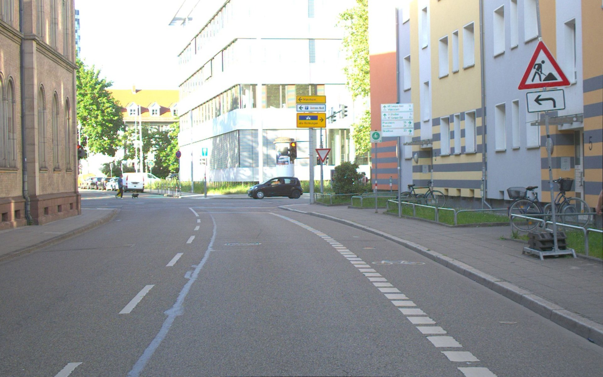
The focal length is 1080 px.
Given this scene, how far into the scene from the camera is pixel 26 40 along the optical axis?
33333 mm

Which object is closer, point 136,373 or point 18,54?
point 136,373

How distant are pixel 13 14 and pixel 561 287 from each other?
74.4 feet

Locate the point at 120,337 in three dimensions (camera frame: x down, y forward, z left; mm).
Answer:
(1395, 9879, 1643)

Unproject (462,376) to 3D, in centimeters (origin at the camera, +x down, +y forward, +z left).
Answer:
(142, 798, -121)

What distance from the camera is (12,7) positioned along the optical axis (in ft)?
104

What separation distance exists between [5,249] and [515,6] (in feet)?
52.4

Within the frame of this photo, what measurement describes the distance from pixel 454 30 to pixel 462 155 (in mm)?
4422

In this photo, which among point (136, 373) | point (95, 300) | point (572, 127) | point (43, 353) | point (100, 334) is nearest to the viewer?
point (136, 373)

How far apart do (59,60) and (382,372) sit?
31.4m

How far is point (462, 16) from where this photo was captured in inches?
1441

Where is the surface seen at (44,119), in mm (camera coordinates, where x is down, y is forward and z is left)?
(-2059, 34152, 8095)

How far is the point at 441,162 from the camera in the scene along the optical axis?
41709 mm

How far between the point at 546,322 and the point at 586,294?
5.06 ft

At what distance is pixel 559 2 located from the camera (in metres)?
26.2

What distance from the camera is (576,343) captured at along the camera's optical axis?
9.71 meters

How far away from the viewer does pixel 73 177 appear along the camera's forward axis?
40.3 meters

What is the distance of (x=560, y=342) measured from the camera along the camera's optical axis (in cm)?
968

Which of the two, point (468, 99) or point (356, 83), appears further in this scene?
point (356, 83)

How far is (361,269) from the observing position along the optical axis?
16.7 meters

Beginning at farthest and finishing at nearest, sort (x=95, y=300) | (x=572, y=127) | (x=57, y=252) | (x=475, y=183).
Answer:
1. (x=475, y=183)
2. (x=572, y=127)
3. (x=57, y=252)
4. (x=95, y=300)

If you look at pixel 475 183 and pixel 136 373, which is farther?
pixel 475 183

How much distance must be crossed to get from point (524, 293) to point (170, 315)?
4.31 m
